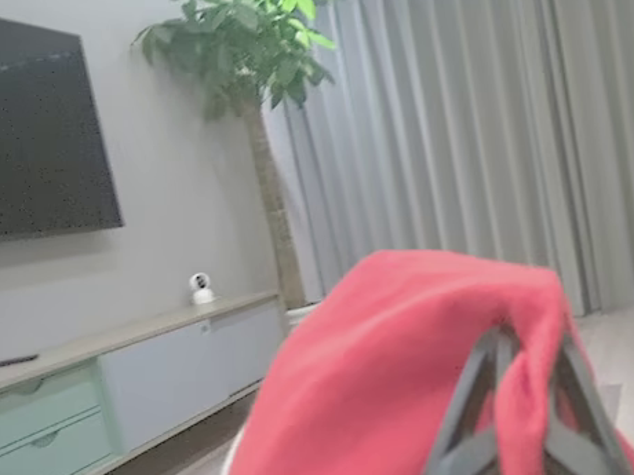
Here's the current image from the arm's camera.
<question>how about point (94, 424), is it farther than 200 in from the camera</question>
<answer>No</answer>
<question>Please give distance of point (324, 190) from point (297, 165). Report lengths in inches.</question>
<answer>Somewhere around 8.7 in.</answer>
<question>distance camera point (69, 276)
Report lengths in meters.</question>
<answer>I'd estimate 2.731 m.</answer>
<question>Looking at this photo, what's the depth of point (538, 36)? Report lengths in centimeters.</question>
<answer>350.3 cm.</answer>
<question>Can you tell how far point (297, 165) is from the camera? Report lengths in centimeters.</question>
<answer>That's 421.3 cm.</answer>
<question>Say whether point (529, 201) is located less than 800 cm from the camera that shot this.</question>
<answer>Yes</answer>
